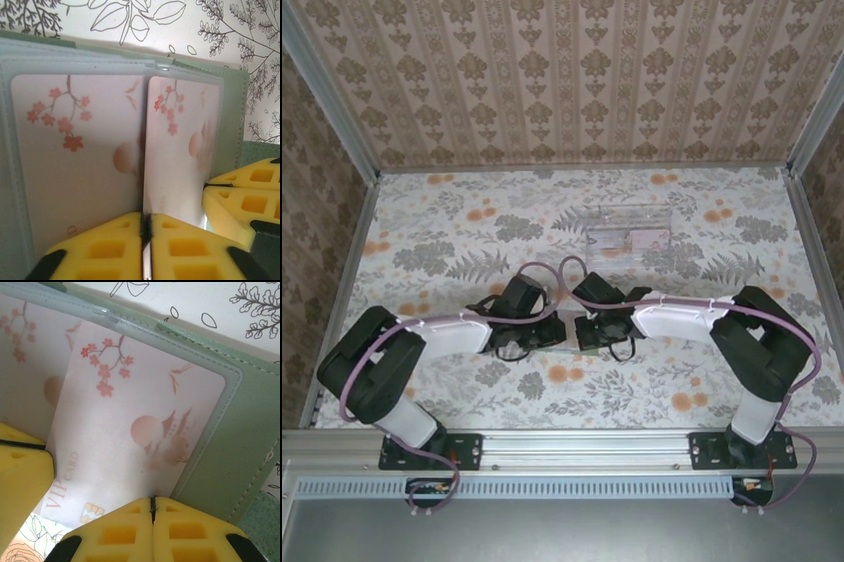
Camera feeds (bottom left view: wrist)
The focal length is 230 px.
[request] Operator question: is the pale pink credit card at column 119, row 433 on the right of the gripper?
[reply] No.
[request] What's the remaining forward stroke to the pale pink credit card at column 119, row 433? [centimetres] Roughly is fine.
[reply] 1 cm.
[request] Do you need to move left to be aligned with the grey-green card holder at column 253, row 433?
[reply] No.
